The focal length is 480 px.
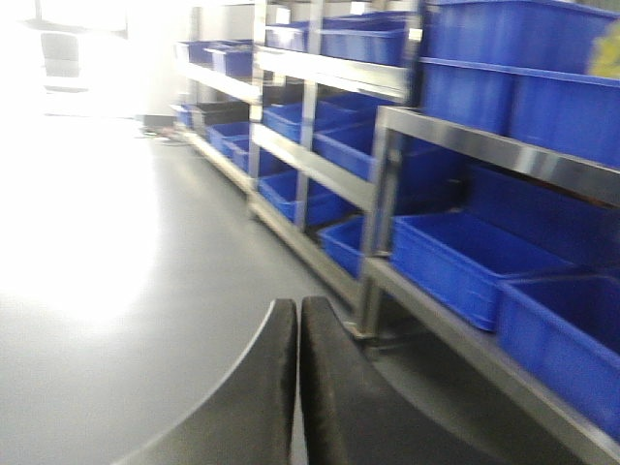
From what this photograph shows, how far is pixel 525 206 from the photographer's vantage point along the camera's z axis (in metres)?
1.467

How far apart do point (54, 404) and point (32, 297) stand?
2.129 ft

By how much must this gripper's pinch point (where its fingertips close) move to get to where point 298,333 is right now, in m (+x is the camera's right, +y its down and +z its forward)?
(0.000, -0.005, -0.022)

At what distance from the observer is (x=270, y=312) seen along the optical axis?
0.104 meters

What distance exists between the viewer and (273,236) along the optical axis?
2.686 meters

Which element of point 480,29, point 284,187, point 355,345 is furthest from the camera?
point 284,187

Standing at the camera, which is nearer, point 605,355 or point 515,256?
point 605,355

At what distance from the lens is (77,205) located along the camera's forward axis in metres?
2.864

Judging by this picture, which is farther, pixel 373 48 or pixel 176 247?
pixel 176 247

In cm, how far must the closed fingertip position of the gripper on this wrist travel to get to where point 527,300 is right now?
110.6

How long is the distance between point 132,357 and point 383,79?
125.1 centimetres

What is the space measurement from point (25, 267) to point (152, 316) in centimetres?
70.2

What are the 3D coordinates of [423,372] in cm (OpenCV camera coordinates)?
(43.4, 56.5, 167.8)

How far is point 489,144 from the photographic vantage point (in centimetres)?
109.5

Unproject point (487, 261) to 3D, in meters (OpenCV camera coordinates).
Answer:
(0.633, 0.169, 1.614)

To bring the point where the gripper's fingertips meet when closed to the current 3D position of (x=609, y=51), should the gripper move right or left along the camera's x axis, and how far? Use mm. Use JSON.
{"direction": "right", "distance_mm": 654}

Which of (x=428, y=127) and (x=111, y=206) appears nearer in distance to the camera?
(x=428, y=127)

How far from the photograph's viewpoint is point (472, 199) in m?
1.670

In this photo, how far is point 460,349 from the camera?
1.240 m

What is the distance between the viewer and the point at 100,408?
1371 millimetres

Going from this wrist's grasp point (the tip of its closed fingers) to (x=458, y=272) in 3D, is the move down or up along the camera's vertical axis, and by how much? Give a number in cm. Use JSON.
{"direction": "down", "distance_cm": 14.2}

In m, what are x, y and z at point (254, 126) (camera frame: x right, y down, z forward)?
(-0.260, -0.487, 2.743)

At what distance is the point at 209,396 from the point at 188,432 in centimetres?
1.0

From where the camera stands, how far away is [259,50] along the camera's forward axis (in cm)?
256.8

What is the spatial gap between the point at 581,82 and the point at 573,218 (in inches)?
19.46

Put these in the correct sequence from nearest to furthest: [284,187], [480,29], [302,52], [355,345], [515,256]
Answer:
[355,345], [480,29], [515,256], [302,52], [284,187]

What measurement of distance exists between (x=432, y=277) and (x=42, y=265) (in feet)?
5.526
